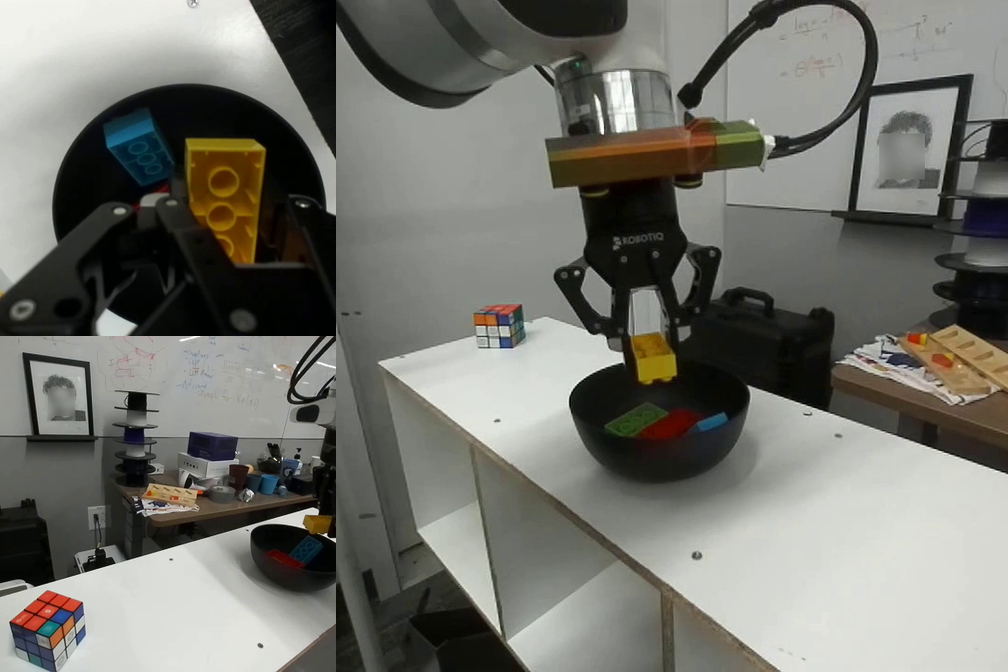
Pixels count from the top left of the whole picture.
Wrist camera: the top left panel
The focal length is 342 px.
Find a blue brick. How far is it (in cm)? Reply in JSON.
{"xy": [138, 147], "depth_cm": 22.5}
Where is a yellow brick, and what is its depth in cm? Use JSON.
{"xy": [222, 198], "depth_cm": 15.7}
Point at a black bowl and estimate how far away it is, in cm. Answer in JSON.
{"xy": [227, 110], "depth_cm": 21.4}
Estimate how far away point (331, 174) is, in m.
0.27
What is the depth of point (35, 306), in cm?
7.9
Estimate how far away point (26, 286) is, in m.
0.08
